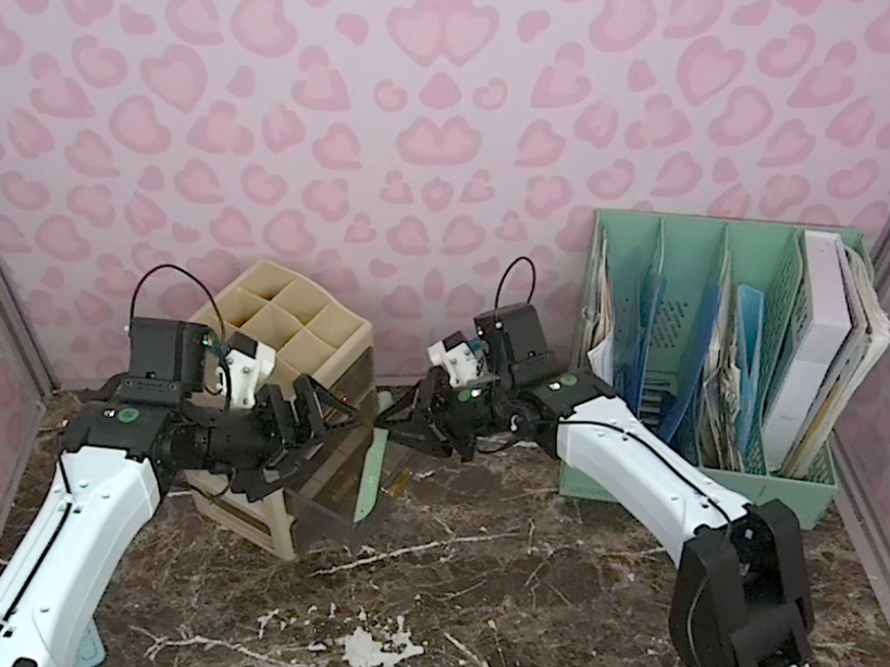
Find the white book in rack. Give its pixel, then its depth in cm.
(842, 329), 91.8 cm
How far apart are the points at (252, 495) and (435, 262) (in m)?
0.486
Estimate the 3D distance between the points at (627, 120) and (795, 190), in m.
0.249
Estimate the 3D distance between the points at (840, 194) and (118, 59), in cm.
89.5
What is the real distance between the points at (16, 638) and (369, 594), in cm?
57.4
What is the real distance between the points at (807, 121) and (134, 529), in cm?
90.0
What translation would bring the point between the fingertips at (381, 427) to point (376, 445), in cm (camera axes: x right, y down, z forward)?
-0.5, 2.2, -0.8
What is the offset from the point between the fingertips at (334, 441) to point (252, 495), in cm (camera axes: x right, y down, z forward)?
-7.8, 5.4, -2.1
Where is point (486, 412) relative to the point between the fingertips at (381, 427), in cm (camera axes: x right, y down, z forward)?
11.1, -1.2, -10.0
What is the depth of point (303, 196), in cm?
104.6
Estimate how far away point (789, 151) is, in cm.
99.7
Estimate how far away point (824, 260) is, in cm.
99.7
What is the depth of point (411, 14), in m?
0.884
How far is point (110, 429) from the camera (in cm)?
59.9
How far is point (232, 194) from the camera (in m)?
1.036
